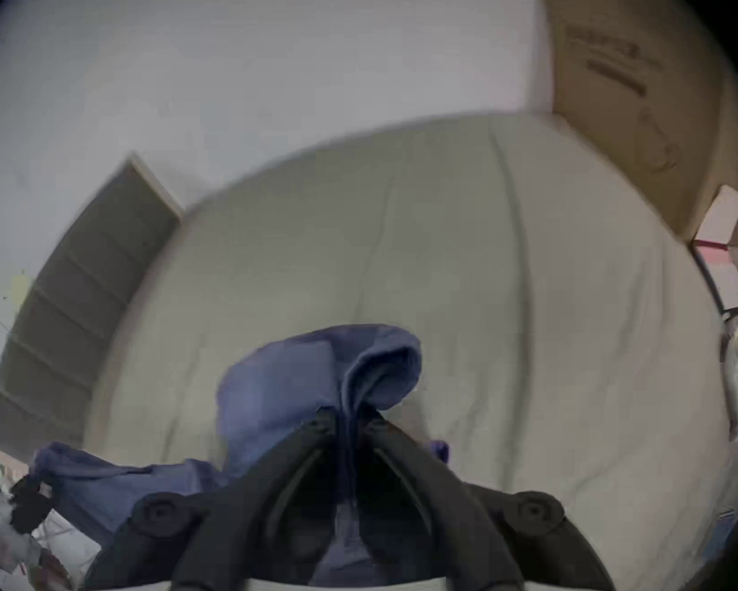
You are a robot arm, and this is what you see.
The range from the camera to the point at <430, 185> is 47cm.
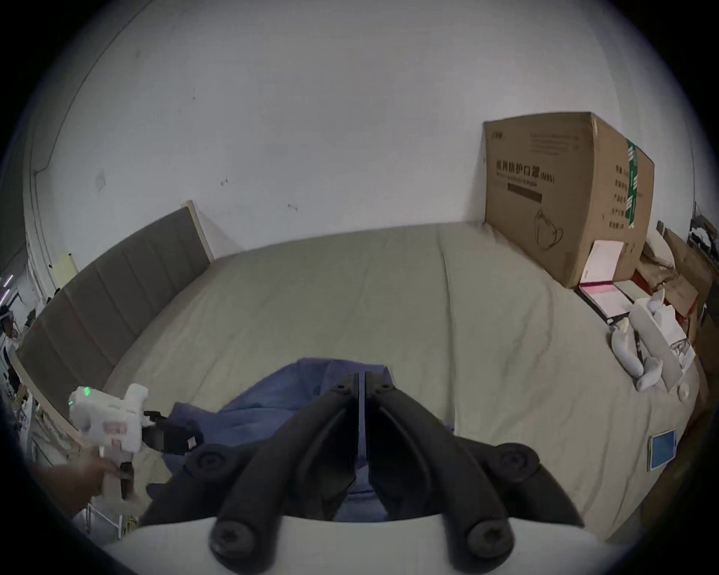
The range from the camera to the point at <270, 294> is 60cm.
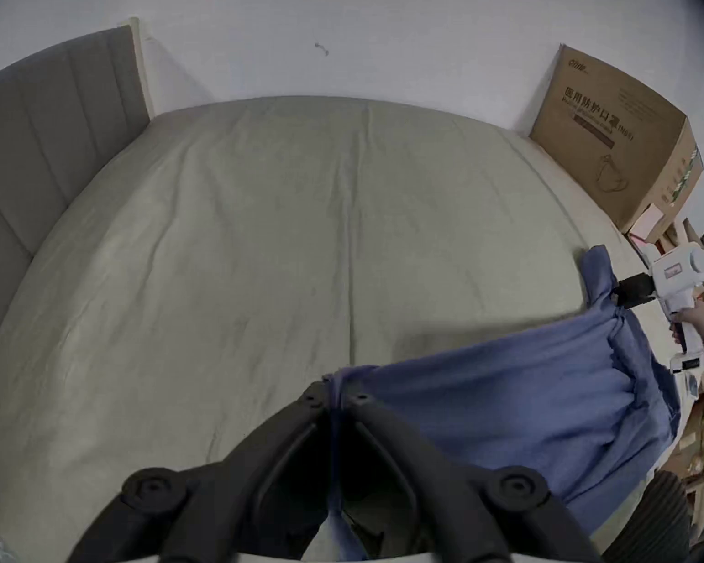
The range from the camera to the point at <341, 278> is 27cm.
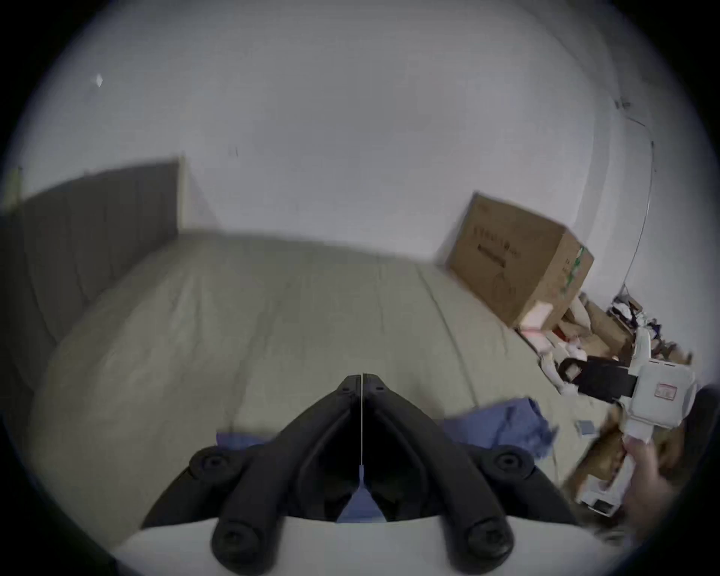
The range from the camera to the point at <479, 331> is 65cm.
